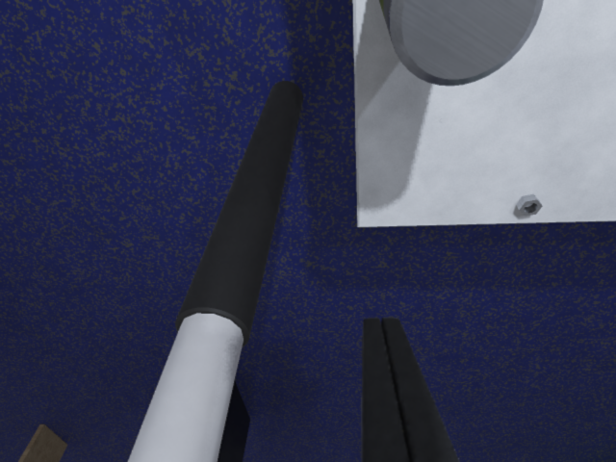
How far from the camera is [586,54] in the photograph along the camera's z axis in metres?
0.265

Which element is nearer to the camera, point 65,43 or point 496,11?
point 496,11

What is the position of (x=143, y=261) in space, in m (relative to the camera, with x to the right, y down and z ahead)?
(-0.619, 0.114, 1.484)

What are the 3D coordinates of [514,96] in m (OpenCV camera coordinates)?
(0.150, -0.098, 0.286)

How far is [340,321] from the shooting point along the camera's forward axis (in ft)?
5.333

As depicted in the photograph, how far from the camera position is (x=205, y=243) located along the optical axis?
1.401 m

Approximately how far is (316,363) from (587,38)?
1.752 m

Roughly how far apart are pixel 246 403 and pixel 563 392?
61.65 inches

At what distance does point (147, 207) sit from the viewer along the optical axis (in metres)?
1.314

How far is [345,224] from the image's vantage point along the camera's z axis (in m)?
1.295

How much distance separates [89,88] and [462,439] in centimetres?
242.9

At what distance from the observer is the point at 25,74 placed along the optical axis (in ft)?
3.453

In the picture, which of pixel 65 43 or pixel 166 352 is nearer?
pixel 65 43

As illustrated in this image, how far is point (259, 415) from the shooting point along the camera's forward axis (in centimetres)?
222.5

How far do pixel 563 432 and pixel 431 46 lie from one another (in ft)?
8.492

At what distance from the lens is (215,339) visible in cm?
42.5

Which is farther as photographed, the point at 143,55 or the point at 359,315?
the point at 359,315

